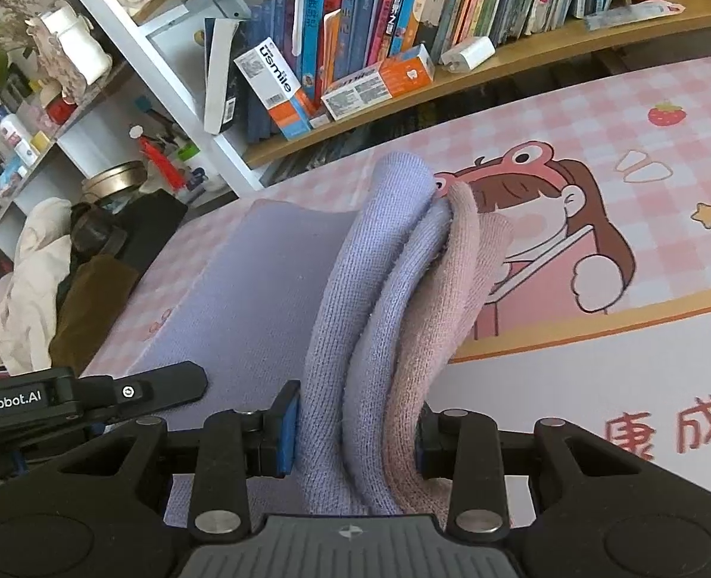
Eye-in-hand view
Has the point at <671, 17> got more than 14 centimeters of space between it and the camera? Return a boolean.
true

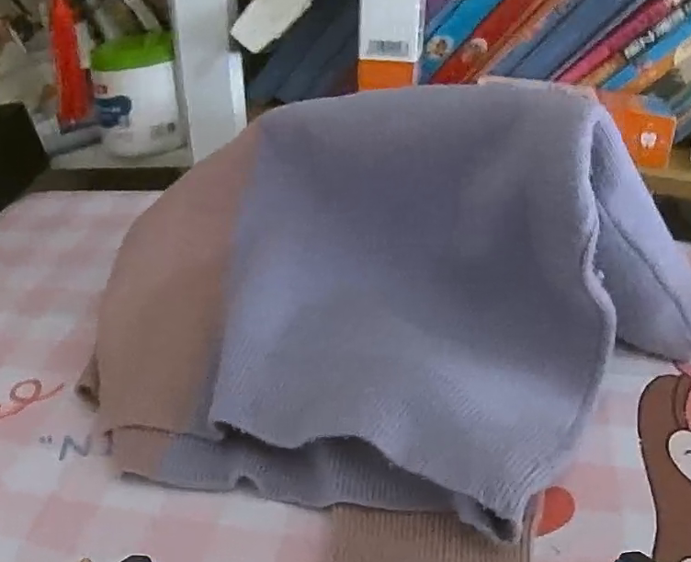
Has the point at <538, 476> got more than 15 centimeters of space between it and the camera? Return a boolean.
true

